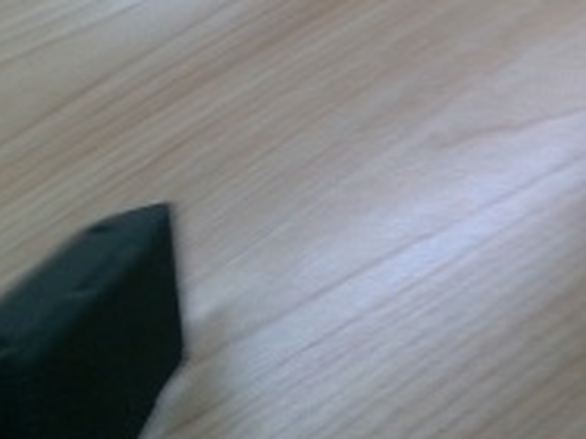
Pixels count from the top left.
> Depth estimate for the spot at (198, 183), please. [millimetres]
131 mm.
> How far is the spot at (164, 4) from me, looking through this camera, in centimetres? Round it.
15 cm.
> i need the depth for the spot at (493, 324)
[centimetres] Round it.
12 cm.
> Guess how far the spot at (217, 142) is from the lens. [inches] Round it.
5 in.
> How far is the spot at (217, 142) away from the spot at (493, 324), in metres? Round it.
0.06 m.
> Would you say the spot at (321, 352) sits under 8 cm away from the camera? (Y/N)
N.
